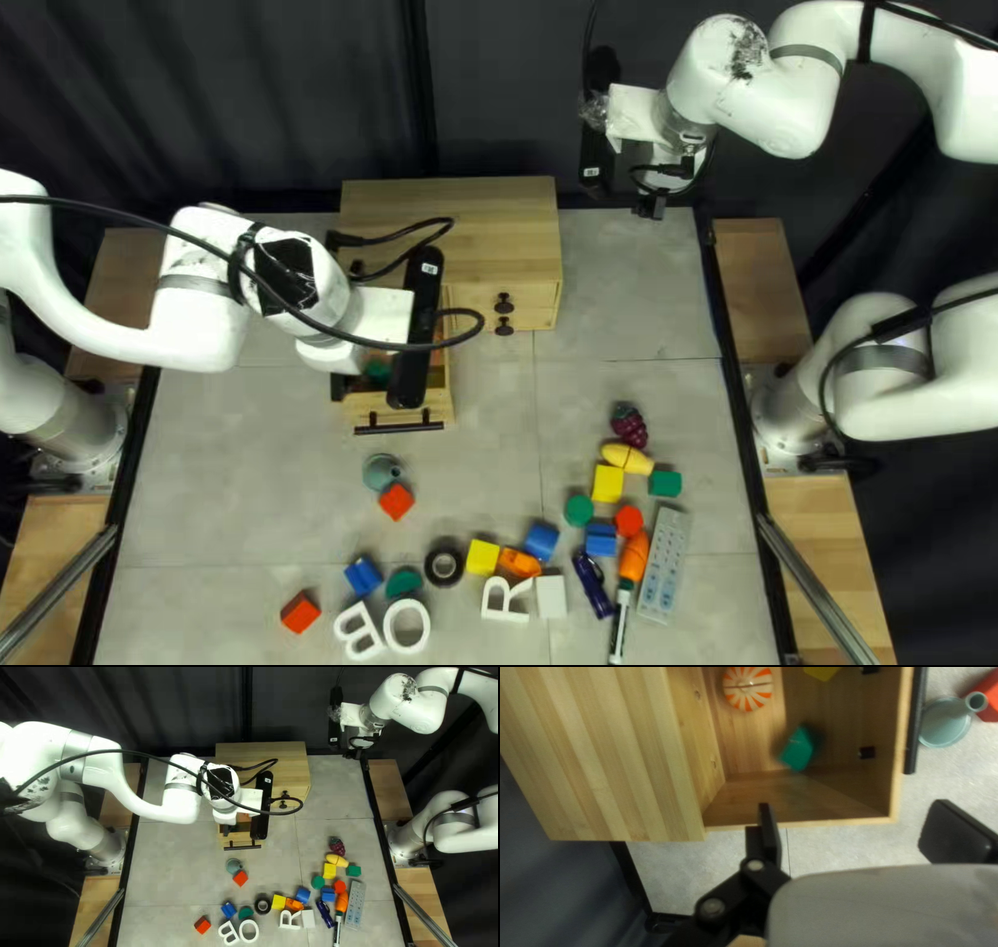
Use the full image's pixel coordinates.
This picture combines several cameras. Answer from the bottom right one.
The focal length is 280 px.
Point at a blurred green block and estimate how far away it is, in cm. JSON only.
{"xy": [799, 750], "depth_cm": 32.0}
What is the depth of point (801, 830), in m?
0.419
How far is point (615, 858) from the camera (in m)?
0.629
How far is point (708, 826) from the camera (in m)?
0.262
